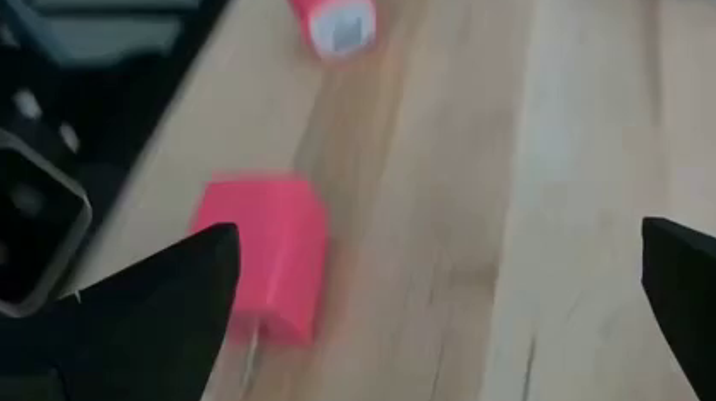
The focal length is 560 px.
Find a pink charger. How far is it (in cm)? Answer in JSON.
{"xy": [269, 203], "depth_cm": 16.0}
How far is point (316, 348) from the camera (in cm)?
16.2
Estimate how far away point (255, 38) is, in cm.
24.4
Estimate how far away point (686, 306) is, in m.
0.093
